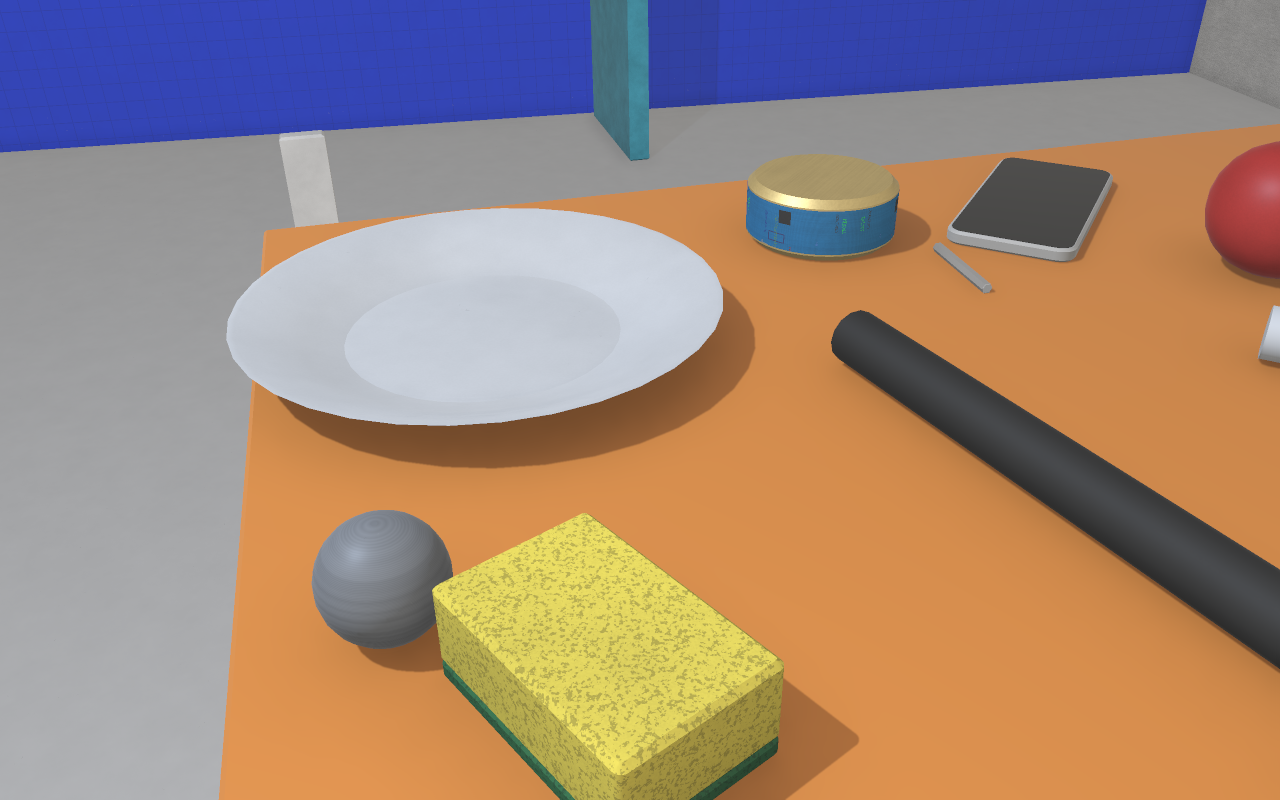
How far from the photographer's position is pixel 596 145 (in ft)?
10.159

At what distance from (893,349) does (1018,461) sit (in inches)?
3.17

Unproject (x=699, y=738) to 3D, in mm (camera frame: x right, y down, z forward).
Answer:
(15, 85, 273)

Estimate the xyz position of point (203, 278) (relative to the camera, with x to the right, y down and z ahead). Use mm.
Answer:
(-943, -262, 2341)

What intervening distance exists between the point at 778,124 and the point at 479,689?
3.109 meters

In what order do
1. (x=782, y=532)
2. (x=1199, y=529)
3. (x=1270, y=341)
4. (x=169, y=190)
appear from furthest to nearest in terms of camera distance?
(x=169, y=190)
(x=1270, y=341)
(x=782, y=532)
(x=1199, y=529)

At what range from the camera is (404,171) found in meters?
2.924

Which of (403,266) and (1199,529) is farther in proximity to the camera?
(403,266)

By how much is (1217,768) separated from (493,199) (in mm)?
2564

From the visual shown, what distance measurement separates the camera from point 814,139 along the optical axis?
10.235 feet

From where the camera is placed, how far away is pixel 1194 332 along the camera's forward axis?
20.43 inches

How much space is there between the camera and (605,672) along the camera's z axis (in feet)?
0.931

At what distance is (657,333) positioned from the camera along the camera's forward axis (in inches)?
19.72

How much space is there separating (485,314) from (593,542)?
231 mm

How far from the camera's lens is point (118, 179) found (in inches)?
114.03

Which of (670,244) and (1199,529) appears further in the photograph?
(670,244)

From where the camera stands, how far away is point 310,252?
558 mm
